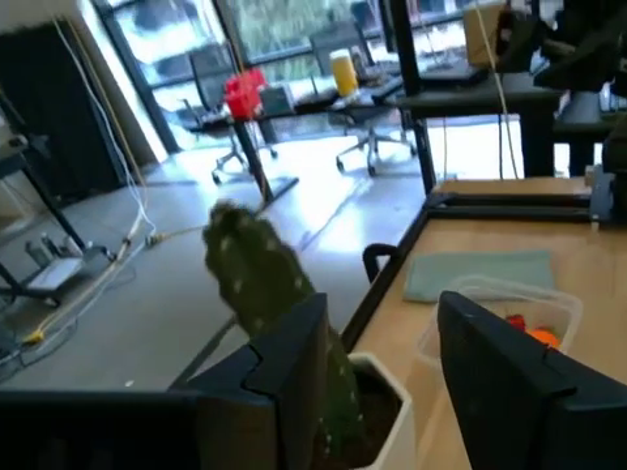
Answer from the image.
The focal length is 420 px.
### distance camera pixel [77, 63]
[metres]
Roughly 3.56 m from the viewpoint.

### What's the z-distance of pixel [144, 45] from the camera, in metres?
It's about 3.83 m away.

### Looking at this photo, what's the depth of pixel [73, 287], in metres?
Depth: 2.77 m.

